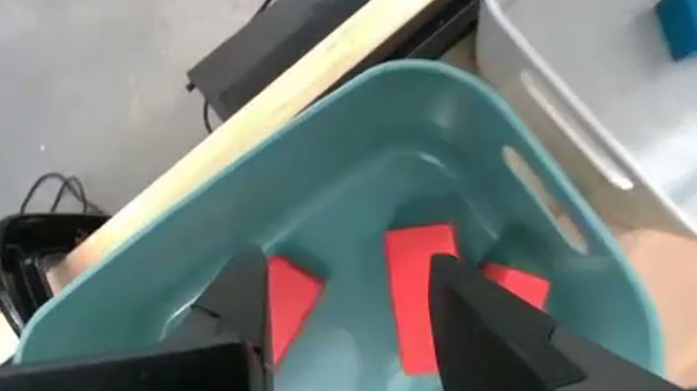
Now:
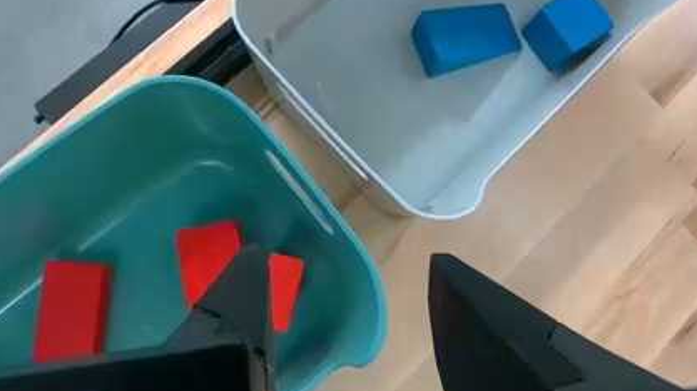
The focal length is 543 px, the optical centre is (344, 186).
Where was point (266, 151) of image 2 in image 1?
[505, 147]
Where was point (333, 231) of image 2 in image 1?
[585, 246]
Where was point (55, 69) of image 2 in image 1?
[193, 36]
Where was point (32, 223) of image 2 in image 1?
[237, 214]
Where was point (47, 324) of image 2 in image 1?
hidden
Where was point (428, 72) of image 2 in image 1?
[676, 55]
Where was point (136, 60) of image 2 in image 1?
[335, 35]
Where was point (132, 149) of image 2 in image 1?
[343, 139]
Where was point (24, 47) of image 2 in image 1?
[165, 15]
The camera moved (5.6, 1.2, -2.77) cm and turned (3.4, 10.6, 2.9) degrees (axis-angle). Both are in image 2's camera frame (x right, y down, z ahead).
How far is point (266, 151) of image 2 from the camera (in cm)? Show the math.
Same point in image 1: (505, 147)
Lens distortion: small
With the camera's turn undone = (505, 147) rotated by (-3.4, -10.6, -2.9) degrees = (399, 175)
Shift in x = 399 - 266 = 133 px
Pixels from centre = 399 - 344 = 55 px
Depth = (focal length * move right - pixels from centre * move ahead) / shift = (543 * 5.6 - 55 * (-2.77)) / 133 = (3040.8 - (-152.35)) / 133 = 3193.15 / 133 = 24.0 cm
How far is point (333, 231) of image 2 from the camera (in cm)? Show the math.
Same point in image 1: (585, 246)
Lens distortion: small
With the camera's turn undone = (585, 246) rotated by (-3.4, -10.6, -2.9) degrees = (477, 265)
Shift in x = 477 - 333 = 144 px
Pixels from centre = 477 - 344 = 133 px
Depth = (focal length * move right - pixels from centre * move ahead) / shift = (543 * 5.6 - 133 * (-2.77)) / 144 = (3040.8 - (-368.41)) / 144 = 3409.21 / 144 = 23.7 cm
